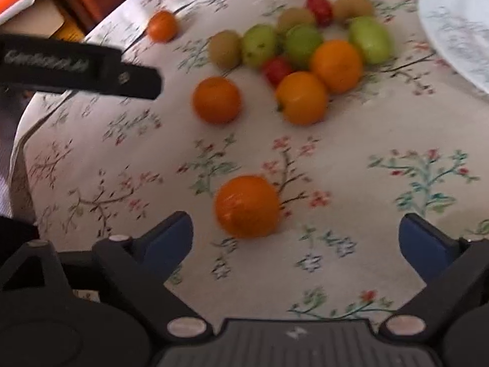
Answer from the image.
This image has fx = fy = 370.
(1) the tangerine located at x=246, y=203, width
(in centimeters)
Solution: 3.3cm
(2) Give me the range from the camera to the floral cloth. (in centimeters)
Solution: 20.0cm
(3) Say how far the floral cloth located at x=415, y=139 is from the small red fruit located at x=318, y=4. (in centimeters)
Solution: 13.1cm
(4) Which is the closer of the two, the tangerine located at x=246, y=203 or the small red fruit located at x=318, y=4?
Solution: The tangerine
